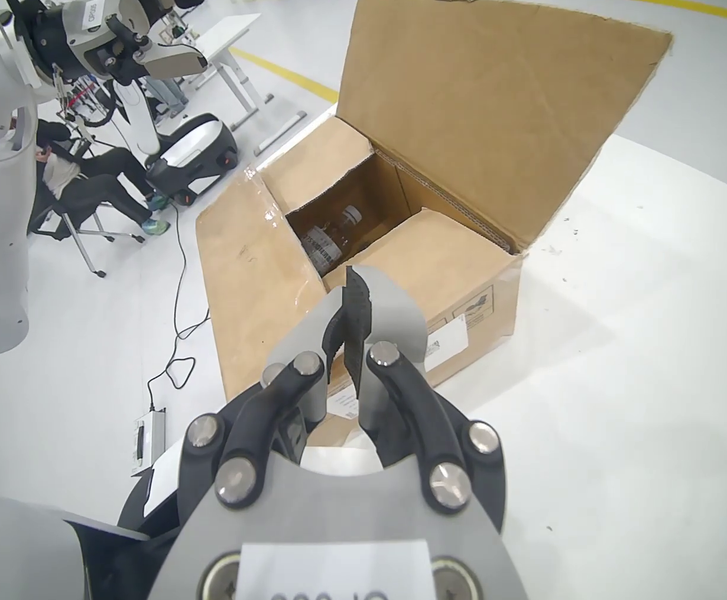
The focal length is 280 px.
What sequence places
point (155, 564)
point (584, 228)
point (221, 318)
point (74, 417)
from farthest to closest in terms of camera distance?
point (74, 417)
point (155, 564)
point (584, 228)
point (221, 318)

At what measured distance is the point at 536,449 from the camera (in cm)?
26.7

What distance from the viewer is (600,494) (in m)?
0.235

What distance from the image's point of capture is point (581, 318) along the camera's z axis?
0.968 ft

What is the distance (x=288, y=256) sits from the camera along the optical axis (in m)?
0.252

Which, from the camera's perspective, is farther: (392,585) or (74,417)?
(74,417)

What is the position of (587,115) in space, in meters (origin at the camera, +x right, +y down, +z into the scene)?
(0.116, -0.095, 0.140)

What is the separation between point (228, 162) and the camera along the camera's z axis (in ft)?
6.676

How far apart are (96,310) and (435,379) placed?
2.542 metres

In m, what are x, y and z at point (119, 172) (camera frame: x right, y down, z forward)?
(-1.746, -0.906, 1.810)

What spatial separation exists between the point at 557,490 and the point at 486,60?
34.5 centimetres

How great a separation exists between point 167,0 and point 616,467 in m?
0.589

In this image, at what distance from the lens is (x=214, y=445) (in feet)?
0.217

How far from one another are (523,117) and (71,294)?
3222mm

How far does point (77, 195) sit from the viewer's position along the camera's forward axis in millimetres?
1635

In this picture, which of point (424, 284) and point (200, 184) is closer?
point (424, 284)

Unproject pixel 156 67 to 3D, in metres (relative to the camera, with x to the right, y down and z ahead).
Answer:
(-0.166, -0.186, 0.198)

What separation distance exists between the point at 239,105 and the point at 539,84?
320.7 cm

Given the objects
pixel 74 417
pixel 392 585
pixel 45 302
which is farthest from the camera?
pixel 45 302

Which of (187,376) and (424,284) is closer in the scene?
(424,284)

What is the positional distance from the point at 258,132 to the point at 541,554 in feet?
8.736

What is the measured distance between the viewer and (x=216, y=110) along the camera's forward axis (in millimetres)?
2703

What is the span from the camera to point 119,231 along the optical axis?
7.262ft
